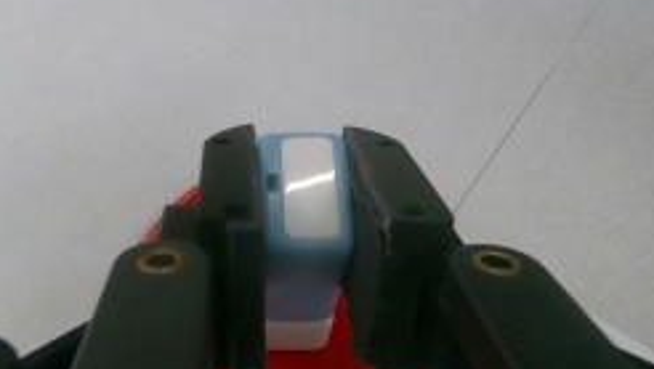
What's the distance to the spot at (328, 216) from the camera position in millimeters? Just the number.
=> 94
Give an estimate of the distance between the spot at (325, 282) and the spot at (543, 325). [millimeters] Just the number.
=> 40
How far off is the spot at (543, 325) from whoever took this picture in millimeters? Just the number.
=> 66
